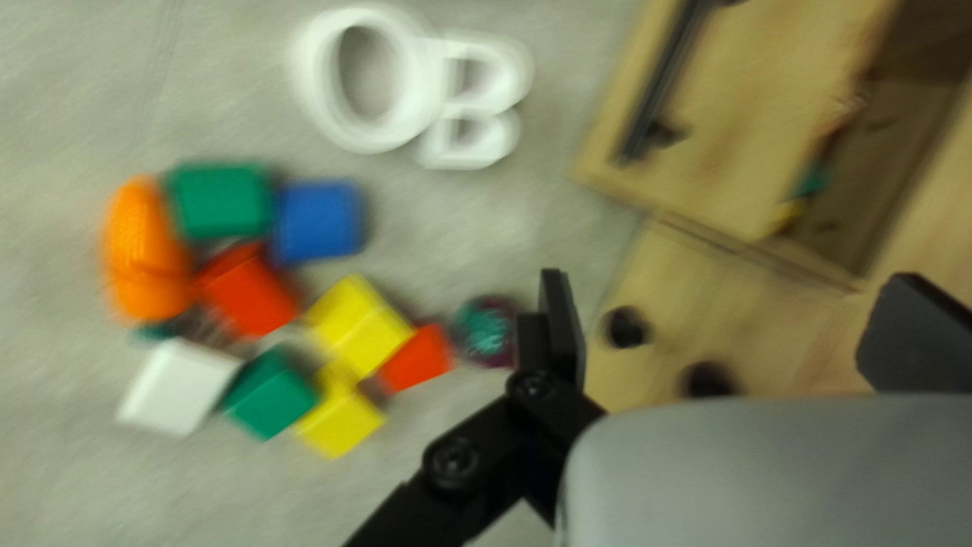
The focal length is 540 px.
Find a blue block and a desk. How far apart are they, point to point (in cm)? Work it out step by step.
Blue block: at (320, 221), depth: about 27.9 cm
Desk: at (70, 102), depth: about 24.4 cm
Difference across the image: about 11.4 cm
Depth difference = 27.9 - 24.4 = 3.5 cm
Straight-line distance = sqrt(difference across the image^2 + depth difference^2) = sqrt(11.4^2 + 3.5^2) = 11.9 cm
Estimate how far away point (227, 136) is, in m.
0.275
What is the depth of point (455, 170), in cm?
33.3
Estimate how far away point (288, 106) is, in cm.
28.1
